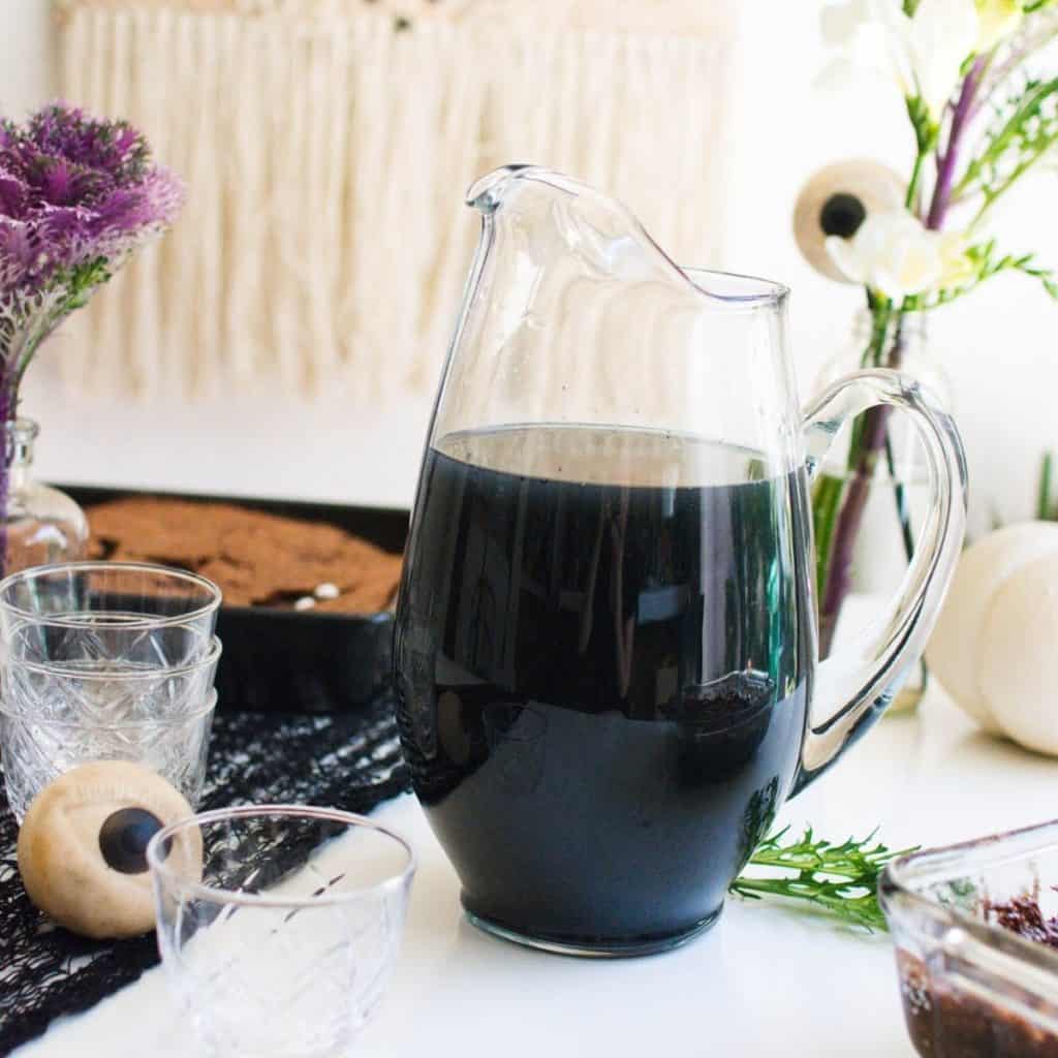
Tell me how far it is between the black serving tray located at (297, 636) and the pitcher handle located at (922, 581). Use centimeters. Tell me briefly.
Around 28.8 cm, point to point.
please estimate depth for the glass flower vase located at (882, 485)
Use centimeters. Tell me briefly.
Roughly 100.2 cm from the viewpoint.
Let me know the depth of the glass pitcher located at (627, 579). Use centimeters. Tell me briefly.
About 69.9 cm from the camera.
Can you tell how far the black serving tray located at (297, 636) is from the camera? Use centimeters. Tell me briefly.
About 94.5 cm from the camera.
Which is nearer in depth, the cocoa powder dessert located at (249, 554) or point (509, 729)? Tell me briefly.
Going with point (509, 729).
What distance is the pitcher handle located at (922, 581) from the camera at? Use centimeters. Tell me briefly.
Depth: 77.2 cm.
which one closer to camera, point (902, 443) or point (76, 884)? Tell me briefly.
Point (76, 884).
Say how far the glass pitcher located at (627, 579) is from the cocoa powder dessert located at (249, 554). Use centimeters. Answer in a sentence.
The distance is about 41.9 cm.
